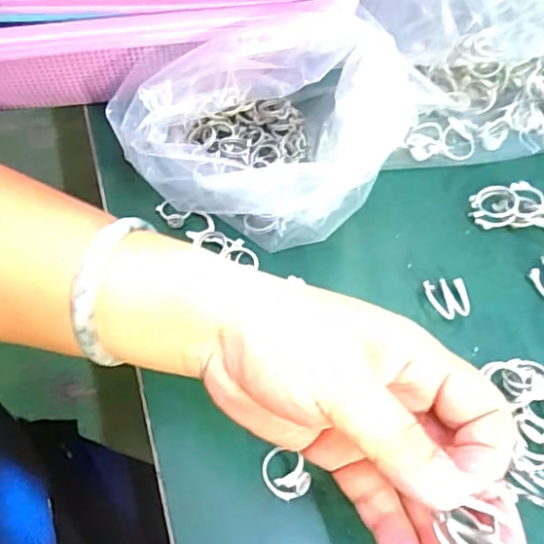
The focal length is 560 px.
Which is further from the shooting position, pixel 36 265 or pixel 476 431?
pixel 36 265

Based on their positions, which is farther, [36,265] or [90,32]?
[90,32]

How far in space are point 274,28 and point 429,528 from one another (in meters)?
0.26

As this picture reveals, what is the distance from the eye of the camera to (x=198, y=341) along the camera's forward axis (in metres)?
0.22

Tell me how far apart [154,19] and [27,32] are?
0.249ft

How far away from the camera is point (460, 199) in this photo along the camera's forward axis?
0.38 metres

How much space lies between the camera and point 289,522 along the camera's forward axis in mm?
278

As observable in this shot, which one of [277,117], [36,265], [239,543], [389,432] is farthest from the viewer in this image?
[277,117]

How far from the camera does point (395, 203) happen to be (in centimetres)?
37.0

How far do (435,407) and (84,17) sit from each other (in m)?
0.28

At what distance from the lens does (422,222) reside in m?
0.37

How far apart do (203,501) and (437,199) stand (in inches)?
9.11

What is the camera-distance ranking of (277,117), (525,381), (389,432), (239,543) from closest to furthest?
(389,432), (239,543), (525,381), (277,117)

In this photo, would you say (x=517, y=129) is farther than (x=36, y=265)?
Yes

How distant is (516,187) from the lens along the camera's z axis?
36.2cm

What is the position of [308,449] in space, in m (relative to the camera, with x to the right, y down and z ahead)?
(0.014, 0.072, 0.241)

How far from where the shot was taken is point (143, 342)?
0.763 feet

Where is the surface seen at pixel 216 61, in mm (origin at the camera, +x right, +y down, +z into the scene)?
(-33, -124, 318)

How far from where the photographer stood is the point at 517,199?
36.0 centimetres

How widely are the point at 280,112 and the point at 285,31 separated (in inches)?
2.92

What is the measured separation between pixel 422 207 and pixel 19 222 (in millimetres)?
247

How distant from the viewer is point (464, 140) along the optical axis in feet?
1.28

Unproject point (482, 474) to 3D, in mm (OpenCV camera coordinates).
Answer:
(69, 66, 203)
